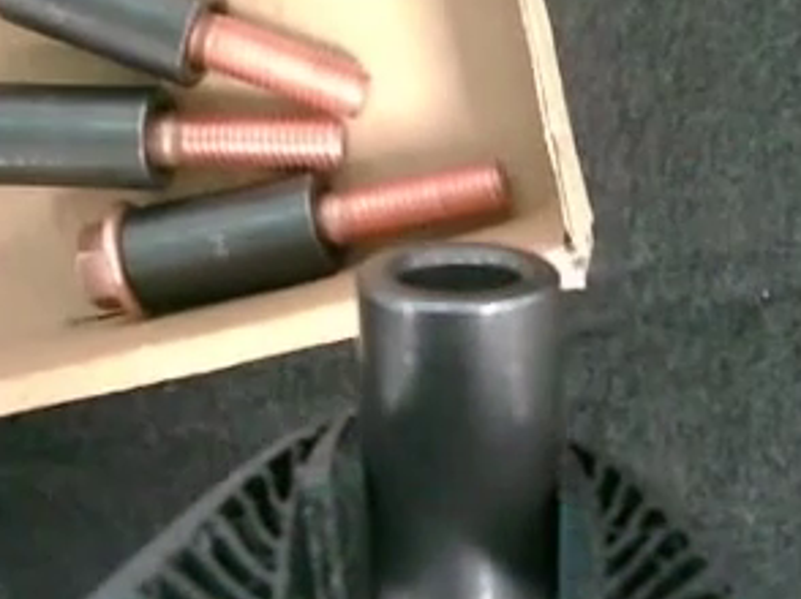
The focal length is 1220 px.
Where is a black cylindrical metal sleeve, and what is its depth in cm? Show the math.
Position in the image: (456, 319)
Edge pixels: (363, 453), (559, 453)
Size in pixels = 559 − 363 = 196 px
Real size ≈ 2.0 cm
Distance = focal length × real size ÷ size in pixels = 1220 × 2.0 ÷ 196 = 12.4 cm
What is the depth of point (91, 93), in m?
0.21
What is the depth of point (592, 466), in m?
0.13
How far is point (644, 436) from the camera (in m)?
0.22
